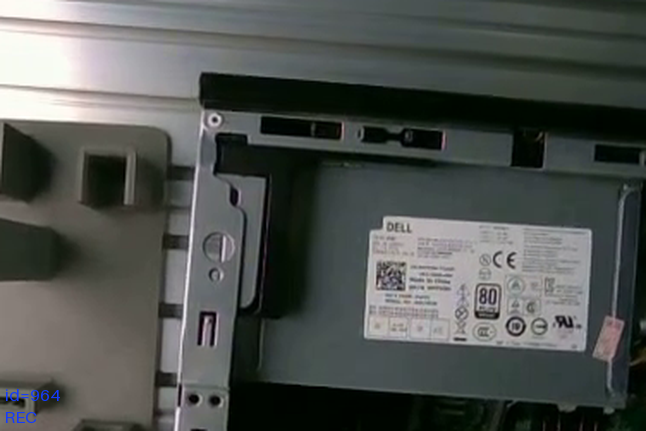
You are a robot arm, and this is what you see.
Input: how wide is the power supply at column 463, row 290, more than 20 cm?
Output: no
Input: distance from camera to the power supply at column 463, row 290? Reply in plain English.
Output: From where the picture was taken, the power supply at column 463, row 290 is about 23.5 cm away.
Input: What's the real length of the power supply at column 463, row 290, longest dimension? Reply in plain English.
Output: Measured along its longest side, the power supply at column 463, row 290 is about 11.6 cm.
